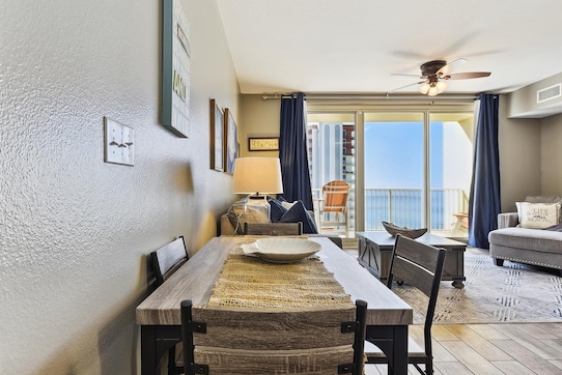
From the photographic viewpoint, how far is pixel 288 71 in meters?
4.43

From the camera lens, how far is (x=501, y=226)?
4.88 m

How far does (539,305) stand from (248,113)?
439 centimetres

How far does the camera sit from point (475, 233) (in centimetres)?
541

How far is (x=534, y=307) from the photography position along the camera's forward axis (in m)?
2.88

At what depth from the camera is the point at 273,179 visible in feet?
7.54

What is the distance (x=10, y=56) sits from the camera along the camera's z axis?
1.64ft

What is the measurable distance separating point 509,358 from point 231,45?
3.57 metres

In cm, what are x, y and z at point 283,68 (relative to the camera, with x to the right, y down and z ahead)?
(3, -155, 431)

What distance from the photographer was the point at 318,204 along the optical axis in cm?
599

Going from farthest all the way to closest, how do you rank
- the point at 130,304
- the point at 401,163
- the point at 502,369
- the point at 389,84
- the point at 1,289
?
the point at 401,163 > the point at 389,84 > the point at 502,369 > the point at 130,304 > the point at 1,289

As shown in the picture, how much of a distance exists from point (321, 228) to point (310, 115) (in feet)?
6.80

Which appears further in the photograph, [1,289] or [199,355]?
[199,355]

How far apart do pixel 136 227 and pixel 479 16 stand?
3422 mm

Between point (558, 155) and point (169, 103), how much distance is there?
626 centimetres

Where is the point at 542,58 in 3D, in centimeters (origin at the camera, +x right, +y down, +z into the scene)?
(312, -154, 404)

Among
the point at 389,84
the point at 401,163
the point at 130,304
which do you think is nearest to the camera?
the point at 130,304

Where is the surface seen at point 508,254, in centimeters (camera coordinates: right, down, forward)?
(282, 83, 419)

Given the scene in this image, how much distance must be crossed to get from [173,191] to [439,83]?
389cm

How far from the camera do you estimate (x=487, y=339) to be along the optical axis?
2.31 metres

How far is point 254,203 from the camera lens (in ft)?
9.35

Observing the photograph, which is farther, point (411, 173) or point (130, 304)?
point (411, 173)
